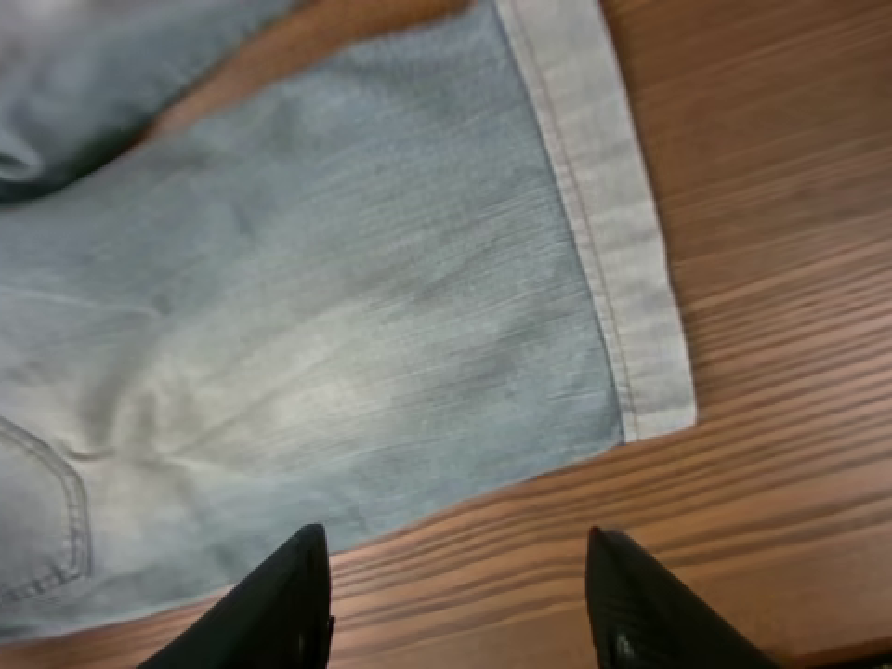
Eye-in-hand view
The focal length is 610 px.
Figure out the distance from the fingertips to the pale denim. I need it in centimetres.
Answer: Distance is 20.1 centimetres.
how far forward must the claw go to be level with the stitched hem near (558,36)
I need it in centimetres.
Answer: Estimated 18.5 centimetres.
does the tool need to go right to center on the stitched hem near (558,36)
Yes or no?
Answer: yes
